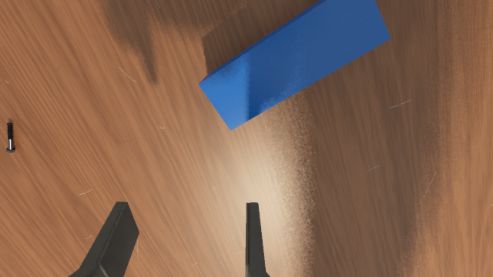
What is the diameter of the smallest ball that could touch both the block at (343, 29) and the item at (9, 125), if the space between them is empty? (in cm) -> About 14 cm
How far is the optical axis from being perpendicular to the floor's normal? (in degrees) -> About 66°
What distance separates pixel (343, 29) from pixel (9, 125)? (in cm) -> About 22 cm
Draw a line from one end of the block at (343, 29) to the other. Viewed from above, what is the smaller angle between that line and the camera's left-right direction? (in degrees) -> About 33°
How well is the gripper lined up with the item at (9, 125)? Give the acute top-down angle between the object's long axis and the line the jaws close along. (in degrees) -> About 72°
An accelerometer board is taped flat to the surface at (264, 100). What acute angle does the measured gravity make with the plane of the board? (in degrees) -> About 90°
